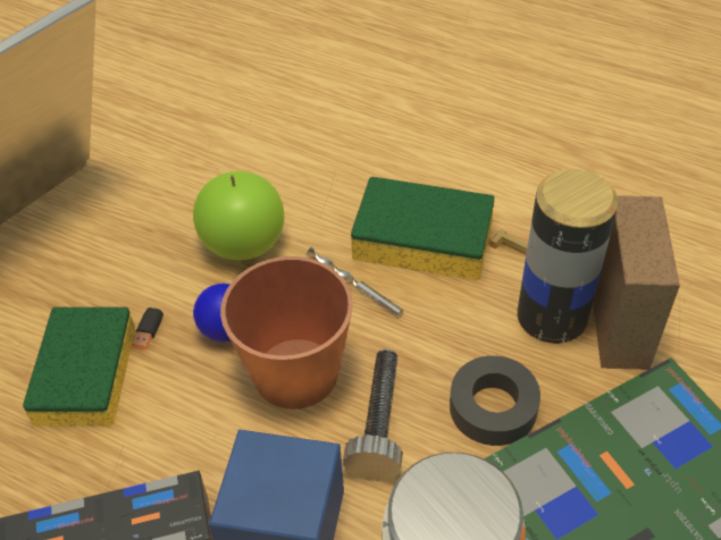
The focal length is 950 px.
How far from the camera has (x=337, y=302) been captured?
65.2 centimetres

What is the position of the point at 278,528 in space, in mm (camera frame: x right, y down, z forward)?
(-46, 146, 541)

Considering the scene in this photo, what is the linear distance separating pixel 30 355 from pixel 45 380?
5.4 centimetres

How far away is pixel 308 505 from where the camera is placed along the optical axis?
0.55 meters

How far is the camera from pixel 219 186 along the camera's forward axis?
0.72 metres

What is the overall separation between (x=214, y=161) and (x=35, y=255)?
0.17m

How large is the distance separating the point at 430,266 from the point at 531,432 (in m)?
0.16

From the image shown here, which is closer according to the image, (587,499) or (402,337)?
(587,499)

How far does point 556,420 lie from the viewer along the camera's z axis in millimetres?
640

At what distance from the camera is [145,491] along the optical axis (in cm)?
58.9

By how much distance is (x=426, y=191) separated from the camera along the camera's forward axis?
0.76 metres

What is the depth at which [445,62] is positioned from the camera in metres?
0.92

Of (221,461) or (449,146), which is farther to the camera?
(449,146)

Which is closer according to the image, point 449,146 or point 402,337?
point 402,337

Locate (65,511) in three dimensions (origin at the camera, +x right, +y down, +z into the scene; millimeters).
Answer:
(-178, 145, 582)

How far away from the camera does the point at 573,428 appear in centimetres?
63.6

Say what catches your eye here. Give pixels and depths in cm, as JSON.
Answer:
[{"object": "hex key", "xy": [508, 241], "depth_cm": 75.5}, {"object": "cup", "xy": [290, 325], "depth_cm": 69.1}, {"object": "sponge", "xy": [422, 228], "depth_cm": 73.2}]

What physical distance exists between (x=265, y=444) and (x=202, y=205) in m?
0.22
